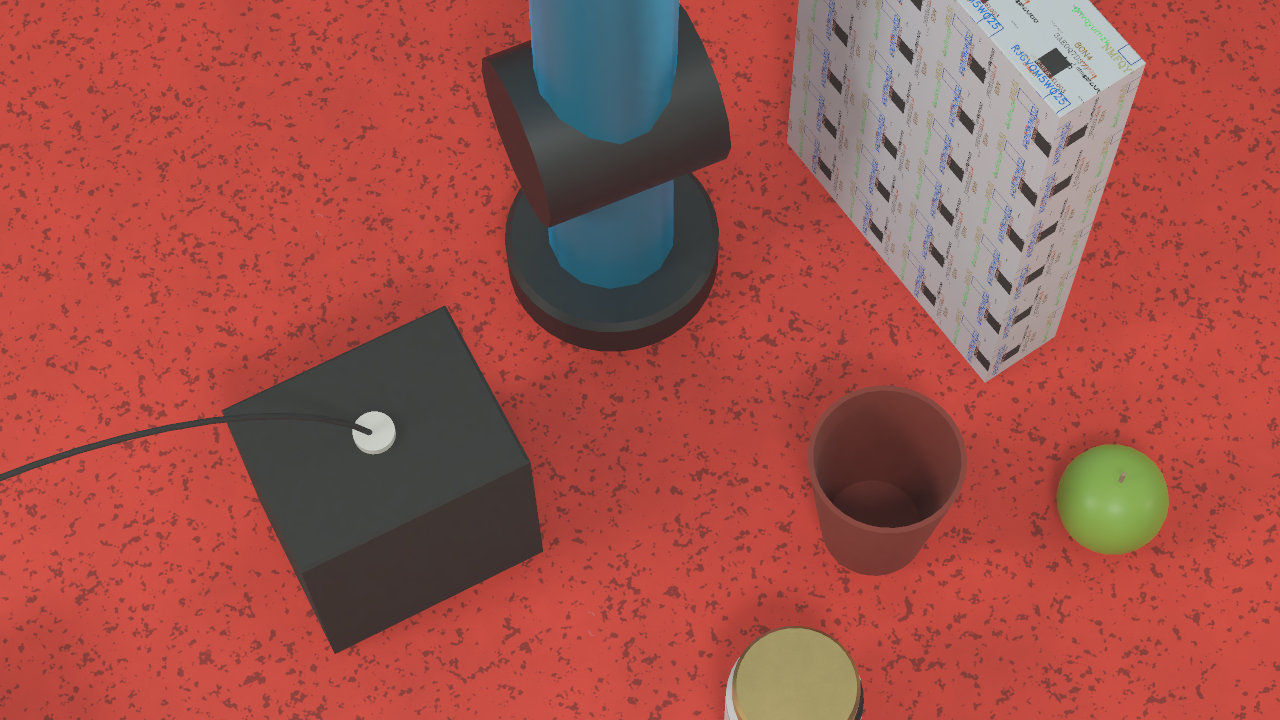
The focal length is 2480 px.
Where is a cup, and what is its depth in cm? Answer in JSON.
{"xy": [883, 475], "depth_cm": 140.4}
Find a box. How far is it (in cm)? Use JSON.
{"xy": [966, 149], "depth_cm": 127.4}
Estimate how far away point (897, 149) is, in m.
1.356
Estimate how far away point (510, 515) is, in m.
1.325
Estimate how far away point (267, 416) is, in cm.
121.7
